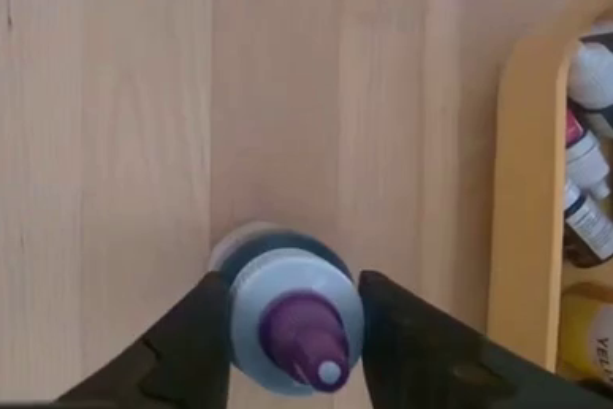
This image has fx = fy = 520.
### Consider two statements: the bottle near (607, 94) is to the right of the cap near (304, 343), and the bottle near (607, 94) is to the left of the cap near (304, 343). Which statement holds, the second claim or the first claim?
The first claim

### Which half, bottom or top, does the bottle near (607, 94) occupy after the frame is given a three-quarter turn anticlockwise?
Bottom

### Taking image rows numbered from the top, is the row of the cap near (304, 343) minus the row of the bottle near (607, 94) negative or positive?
Positive

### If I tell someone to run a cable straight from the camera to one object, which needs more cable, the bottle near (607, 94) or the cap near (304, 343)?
The bottle

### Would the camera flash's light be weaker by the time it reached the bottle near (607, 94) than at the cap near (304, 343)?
Yes

